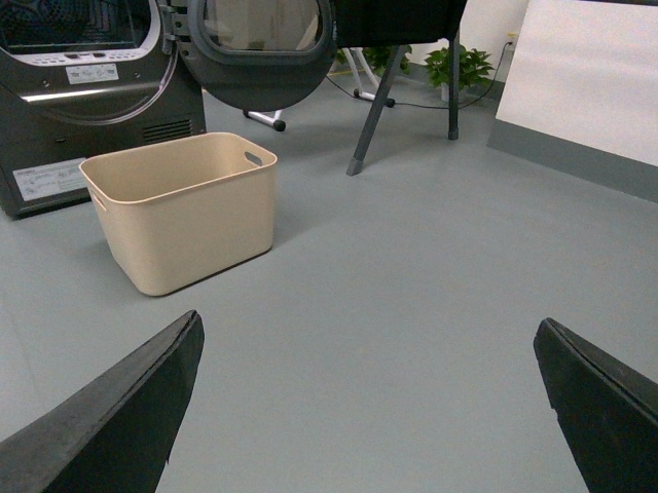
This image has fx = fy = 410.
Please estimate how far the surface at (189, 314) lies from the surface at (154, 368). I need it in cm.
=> 2.1 centimeters
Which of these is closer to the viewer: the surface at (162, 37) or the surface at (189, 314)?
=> the surface at (189, 314)
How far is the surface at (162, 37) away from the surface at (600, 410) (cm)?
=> 133.2 centimeters
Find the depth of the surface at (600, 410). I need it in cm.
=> 7.9 centimeters
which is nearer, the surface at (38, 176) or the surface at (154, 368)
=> the surface at (154, 368)
